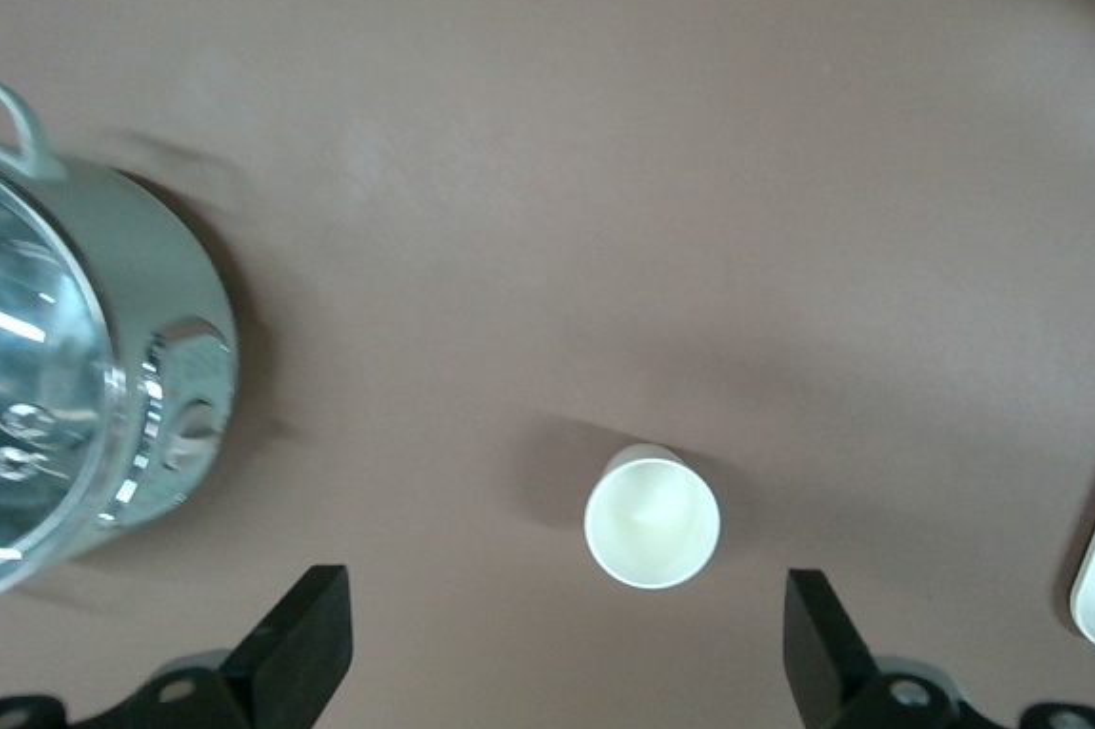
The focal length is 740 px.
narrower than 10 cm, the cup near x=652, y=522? Yes.
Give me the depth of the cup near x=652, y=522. Roughly 43.4 cm.
